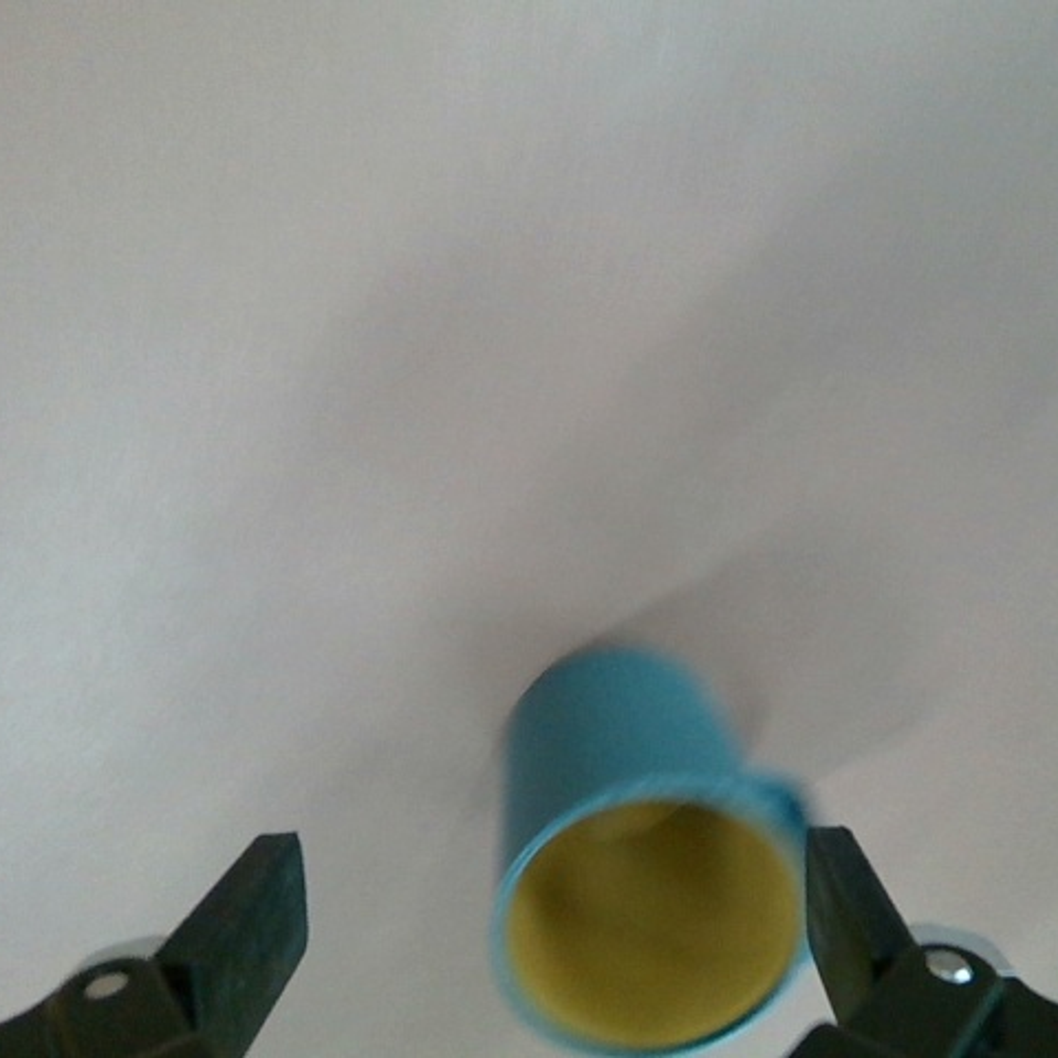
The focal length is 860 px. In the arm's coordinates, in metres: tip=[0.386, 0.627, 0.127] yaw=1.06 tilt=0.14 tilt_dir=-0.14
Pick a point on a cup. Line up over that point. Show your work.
Cup: at (646, 931)
Where the gripper would land: (555, 616)
Offset right in the image ≈ 0.025 m
Offset up in the image ≈ -0.084 m
Image right, in the arm's axes = (cos(yaw), sin(yaw)) = (cos(1.06), sin(1.06)) = (0.489, 0.872)
Image up, in the arm's axes = (-sin(yaw), cos(yaw)) = (-0.872, 0.489)
Move = offset right × image right + offset up × image up = 0.025 × (0.489, 0.872) + (-0.084) × (-0.872, 0.489) = (0.085, -0.019) m
New position = tip + move = (0.386, 0.627) + (0.085, -0.019) = (0.471, 0.608) m
Distance to move = √(0.085² + (-0.019)²) = 0.087 m
Already lined up (within 0.02 m)? 0.087 ≥ 0.02, so no
